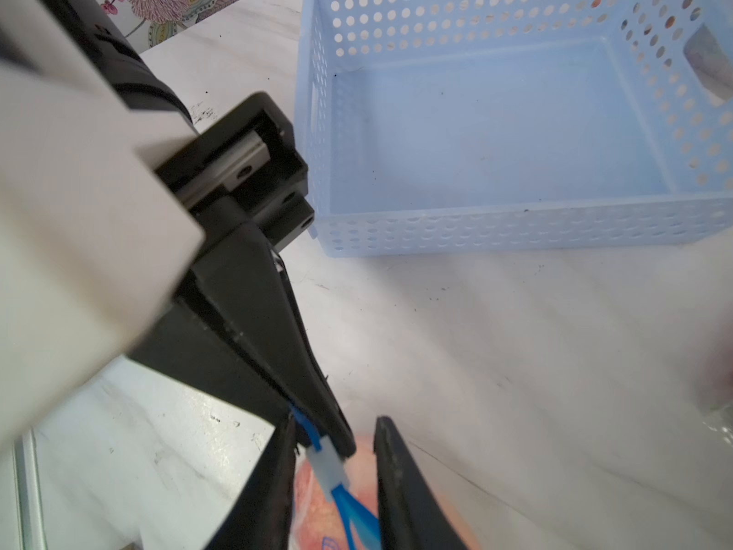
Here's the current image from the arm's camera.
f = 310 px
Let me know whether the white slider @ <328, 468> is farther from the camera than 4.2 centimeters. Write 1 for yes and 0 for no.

1

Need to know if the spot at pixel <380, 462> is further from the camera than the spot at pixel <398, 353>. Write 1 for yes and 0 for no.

0

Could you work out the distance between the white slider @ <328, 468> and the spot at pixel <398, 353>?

16.6 centimeters

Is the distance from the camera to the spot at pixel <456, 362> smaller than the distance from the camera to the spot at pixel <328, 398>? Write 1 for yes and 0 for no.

0

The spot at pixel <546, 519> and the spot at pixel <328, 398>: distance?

21.6 centimeters

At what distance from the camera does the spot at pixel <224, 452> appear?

23.8 centimeters

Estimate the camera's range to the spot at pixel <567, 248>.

28.0 centimeters

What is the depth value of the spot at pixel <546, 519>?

22.3 centimeters

